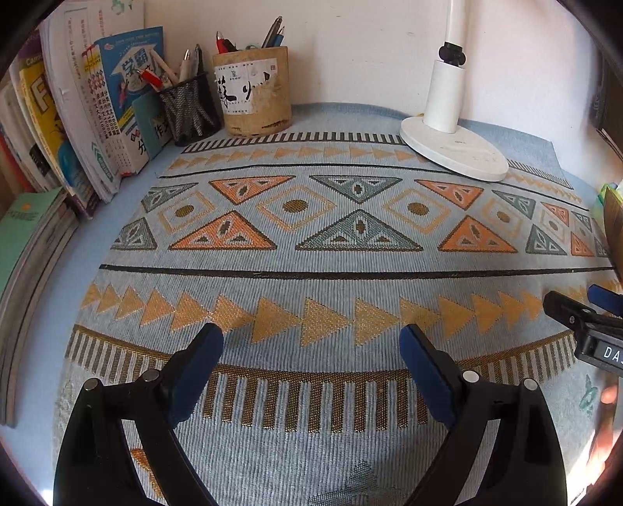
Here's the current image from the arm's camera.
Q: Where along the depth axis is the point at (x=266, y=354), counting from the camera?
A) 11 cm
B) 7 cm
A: A
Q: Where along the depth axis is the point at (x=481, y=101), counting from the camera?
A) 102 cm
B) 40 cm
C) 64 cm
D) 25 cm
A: D
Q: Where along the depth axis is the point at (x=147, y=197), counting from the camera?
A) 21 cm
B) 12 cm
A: A
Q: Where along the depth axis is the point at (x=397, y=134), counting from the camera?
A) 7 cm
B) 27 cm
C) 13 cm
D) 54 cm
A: B
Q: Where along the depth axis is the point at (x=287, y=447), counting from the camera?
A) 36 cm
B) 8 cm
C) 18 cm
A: B
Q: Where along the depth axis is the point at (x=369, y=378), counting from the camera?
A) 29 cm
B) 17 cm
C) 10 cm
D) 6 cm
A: C
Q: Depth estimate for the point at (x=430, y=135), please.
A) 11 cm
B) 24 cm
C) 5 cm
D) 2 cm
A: B
